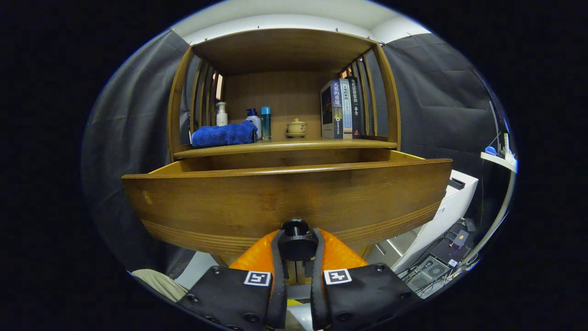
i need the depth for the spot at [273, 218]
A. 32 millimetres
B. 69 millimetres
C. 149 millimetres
C
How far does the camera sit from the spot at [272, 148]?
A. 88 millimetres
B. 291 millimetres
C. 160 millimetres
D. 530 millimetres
B
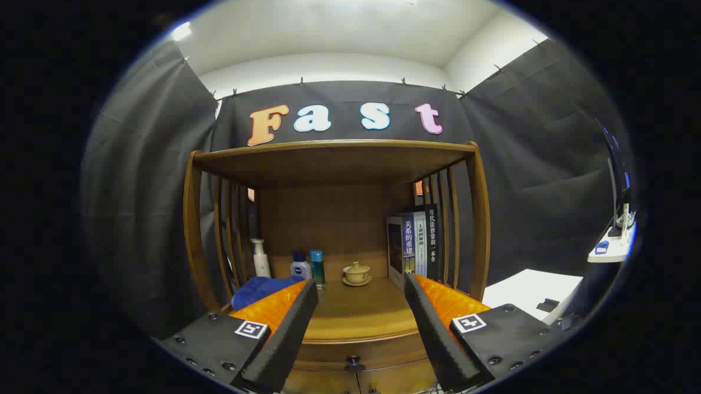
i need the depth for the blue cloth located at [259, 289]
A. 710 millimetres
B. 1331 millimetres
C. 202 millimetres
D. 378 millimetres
D
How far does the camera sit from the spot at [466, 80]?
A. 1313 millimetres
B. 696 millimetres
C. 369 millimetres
A
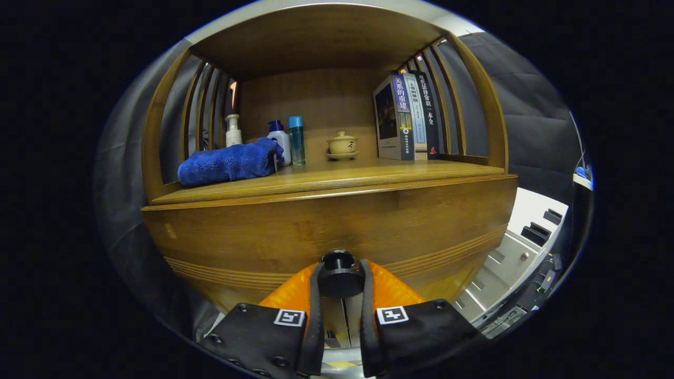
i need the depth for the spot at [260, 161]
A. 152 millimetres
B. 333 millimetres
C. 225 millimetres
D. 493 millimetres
C
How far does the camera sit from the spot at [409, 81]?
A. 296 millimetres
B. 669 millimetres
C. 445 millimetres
A
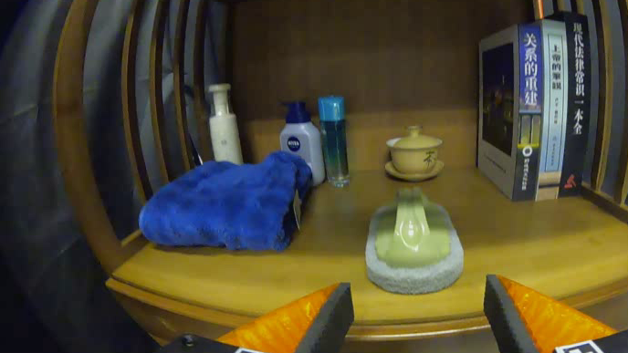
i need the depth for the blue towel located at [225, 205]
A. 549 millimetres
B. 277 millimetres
B
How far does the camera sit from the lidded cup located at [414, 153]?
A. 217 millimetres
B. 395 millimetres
B
